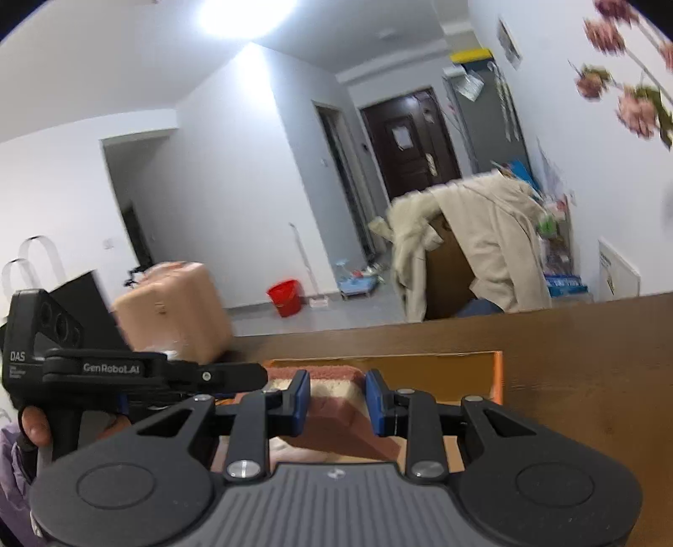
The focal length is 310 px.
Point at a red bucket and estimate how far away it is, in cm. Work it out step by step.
Location: (286, 297)
Edge pixels: (280, 282), (297, 313)
Span in the image = sqrt((297 - 280)^2 + (313 - 282)^2) = 35 px
True span: about 36.1 cm
Distance = focal length * true span / span in the image = 310 * 36.1 / 35 = 319.7 cm
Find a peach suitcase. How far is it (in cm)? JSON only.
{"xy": [173, 307], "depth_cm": 60.3}
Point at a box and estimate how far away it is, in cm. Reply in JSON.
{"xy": [442, 370], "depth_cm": 35.1}
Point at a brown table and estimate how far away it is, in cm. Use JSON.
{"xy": [589, 358], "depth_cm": 31.8}
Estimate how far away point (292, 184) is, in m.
2.723
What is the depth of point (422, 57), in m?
3.216
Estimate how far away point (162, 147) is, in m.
3.055
